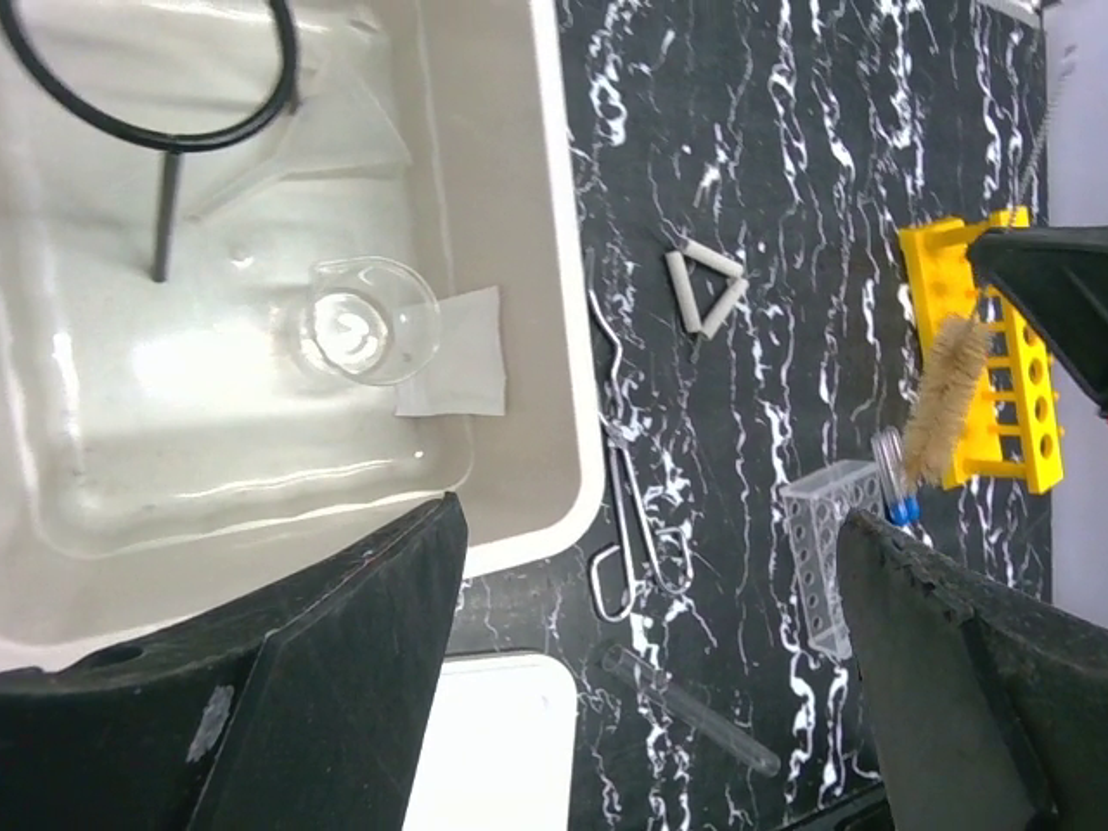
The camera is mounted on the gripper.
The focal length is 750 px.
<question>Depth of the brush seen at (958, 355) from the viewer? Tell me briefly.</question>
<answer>Roughly 0.34 m from the viewpoint.</answer>
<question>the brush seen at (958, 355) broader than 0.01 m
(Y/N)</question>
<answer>Y.</answer>
